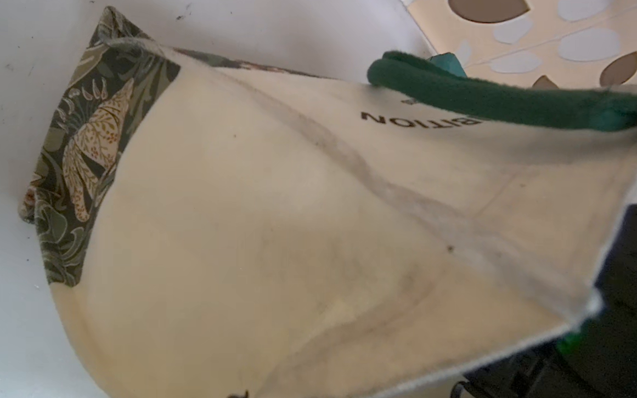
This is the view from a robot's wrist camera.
Query: What is the Euclidean distance between the surface at (35,382) and the surface at (331,6)? (Unit: centimetres) Round it. Just the number.
Result: 44
Query: What's the depth of the surface at (192,34) in this frame? (Unit: centimetres) Round it. Just the number.
Result: 29
Query: Distance of the surface at (0,259) from the lens? (Unit: centimetres) Round it. Just the number.
Result: 17
Query: Which one is deeper in the image, the surface at (35,382) or the surface at (331,6)?
Result: surface at (331,6)
Query: Report the depth value at the surface at (59,100). (Unit: centimetres) Round it. Just the number.
Result: 21
Query: What is the depth value of the surface at (47,24)? (Unit: centimetres) Round it. Just the number.
Result: 21
Query: What distance separates the surface at (47,377) from the camera? (Unit: centimetres) Round it. Just the number.
Result: 19
